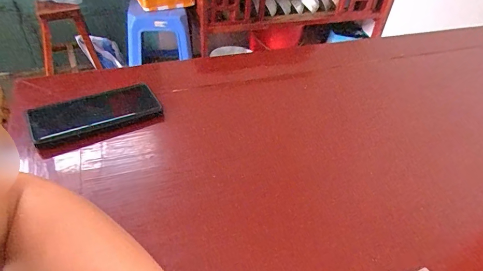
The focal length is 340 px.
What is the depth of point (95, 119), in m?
0.447
